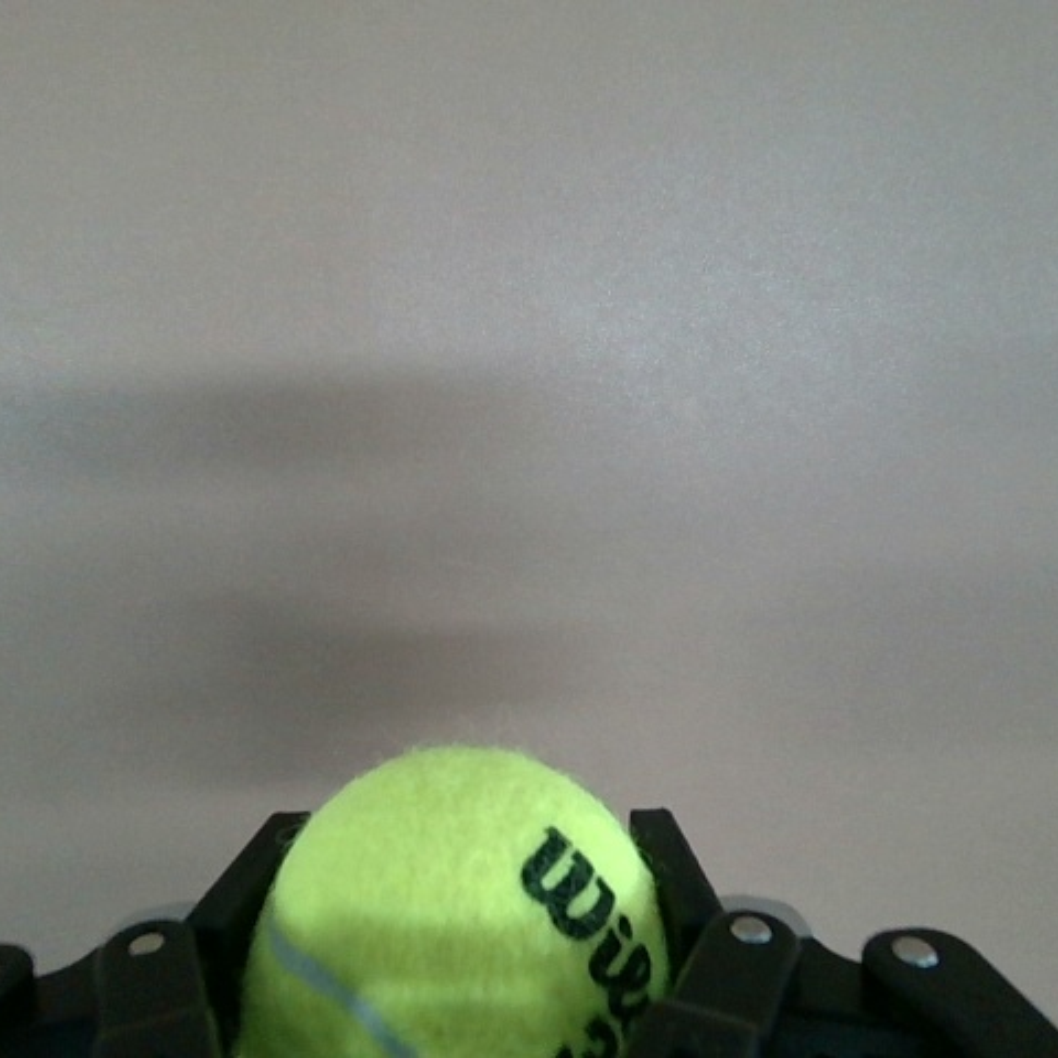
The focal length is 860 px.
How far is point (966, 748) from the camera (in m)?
0.31
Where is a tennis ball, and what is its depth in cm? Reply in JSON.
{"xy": [461, 909], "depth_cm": 10.5}
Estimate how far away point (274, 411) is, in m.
0.28
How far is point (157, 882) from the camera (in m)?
0.31
